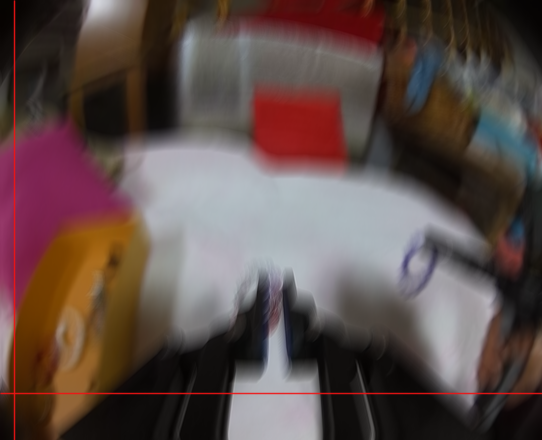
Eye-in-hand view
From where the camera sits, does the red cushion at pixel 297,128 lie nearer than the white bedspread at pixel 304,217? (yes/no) no
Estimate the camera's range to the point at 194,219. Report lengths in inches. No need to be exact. 15
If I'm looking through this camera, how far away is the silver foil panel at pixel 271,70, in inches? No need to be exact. 29
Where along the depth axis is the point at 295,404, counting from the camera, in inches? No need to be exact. 6
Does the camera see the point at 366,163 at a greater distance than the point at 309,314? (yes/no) yes
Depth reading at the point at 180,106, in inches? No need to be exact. 31
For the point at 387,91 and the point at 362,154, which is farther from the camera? point at 362,154
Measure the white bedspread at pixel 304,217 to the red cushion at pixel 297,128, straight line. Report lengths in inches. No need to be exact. 21
